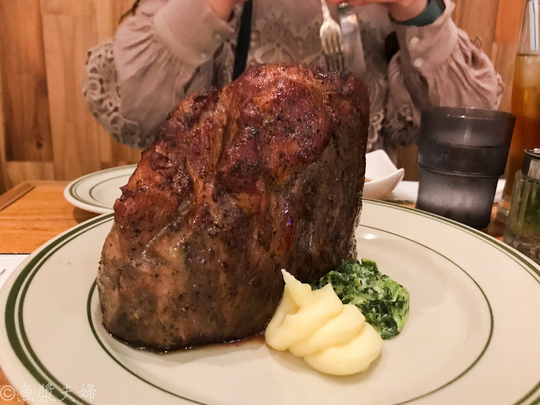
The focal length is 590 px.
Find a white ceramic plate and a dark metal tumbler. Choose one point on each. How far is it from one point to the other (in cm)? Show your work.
White ceramic plate: at (98, 189), depth ≈ 47.9 cm
Dark metal tumbler: at (462, 162), depth ≈ 44.1 cm
Difference in the image plane ≈ 28.5 cm
Depth difference = 47.9 - 44.1 = 3.8 cm
Straight-line distance = sqrt(difference in the image plane^2 + depth difference^2) = sqrt(28.5^2 + 3.8^2) = 28.8 cm
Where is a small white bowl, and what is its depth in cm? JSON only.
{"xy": [380, 175], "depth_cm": 53.8}
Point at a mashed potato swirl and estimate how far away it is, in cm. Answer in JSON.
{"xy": [321, 329], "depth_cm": 29.6}
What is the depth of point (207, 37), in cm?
57.6
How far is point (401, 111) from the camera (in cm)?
67.5
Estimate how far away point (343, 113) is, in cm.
33.3
